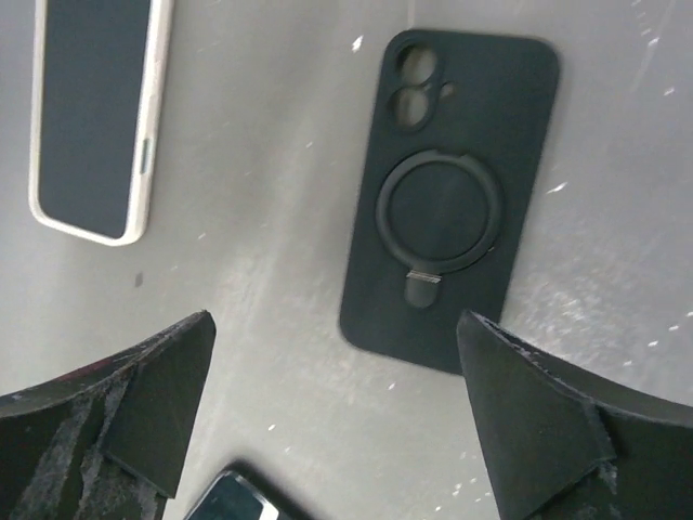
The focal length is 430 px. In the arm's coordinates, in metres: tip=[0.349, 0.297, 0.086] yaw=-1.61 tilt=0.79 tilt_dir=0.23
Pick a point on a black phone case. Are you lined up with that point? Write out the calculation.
Black phone case: at (448, 179)
Spot straight below the gripper: (370, 289)
Gap right in the image ≈ 0.036 m
Gap up in the image ≈ 0.053 m
Image right, in the arm's axes = (cos(yaw), sin(yaw)) = (cos(-1.61), sin(-1.61)) = (-0.039, -0.999)
Image up, in the arm's axes = (-sin(yaw), cos(yaw)) = (0.999, -0.039)
Move = gap right * image right + gap up * image up = 0.036 * (-0.039, -0.999) + 0.053 * (0.999, -0.039) = (0.052, -0.038) m
New position = tip + move = (0.349, 0.297) + (0.052, -0.038) = (0.401, 0.259) m
Length of the move = sqrt(0.052^2 + (-0.038)^2) = 0.064 m
Lined up (within 0.02 m)? 0.064 >= 0.02, so no
